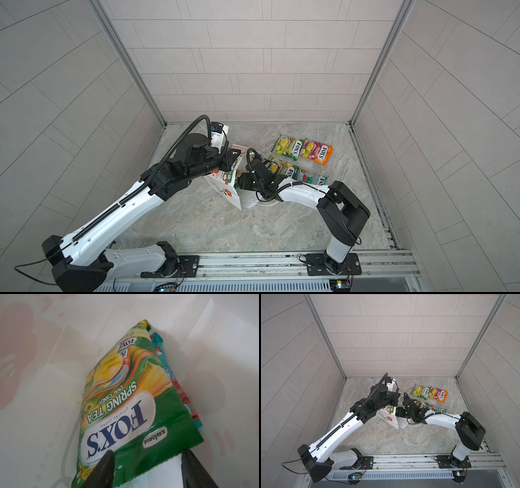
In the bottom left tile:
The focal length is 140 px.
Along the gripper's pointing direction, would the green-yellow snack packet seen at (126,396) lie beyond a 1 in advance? Yep.
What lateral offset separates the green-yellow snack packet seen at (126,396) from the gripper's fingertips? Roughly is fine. Left 2 cm.
